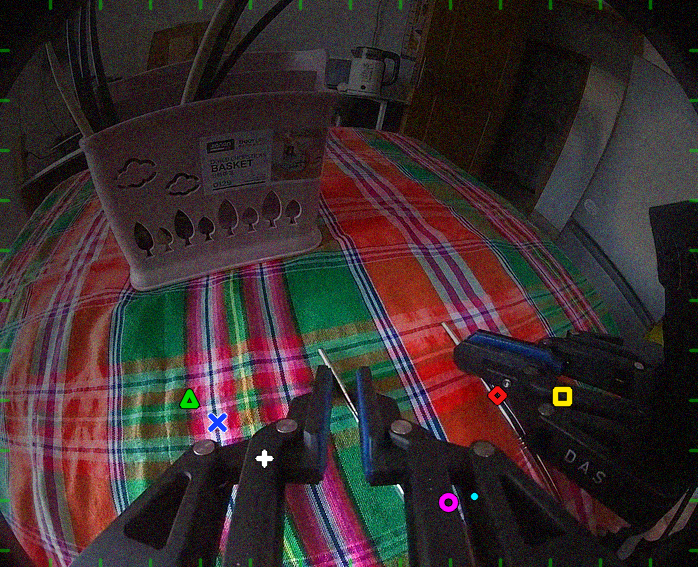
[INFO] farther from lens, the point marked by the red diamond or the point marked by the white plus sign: The point marked by the red diamond.
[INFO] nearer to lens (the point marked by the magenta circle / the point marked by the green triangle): The point marked by the magenta circle.
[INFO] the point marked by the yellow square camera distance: 78 millimeters.
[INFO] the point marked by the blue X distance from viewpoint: 104 millimeters.
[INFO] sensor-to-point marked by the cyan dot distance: 51 millimeters.
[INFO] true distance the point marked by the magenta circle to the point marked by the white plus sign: 49 millimeters.
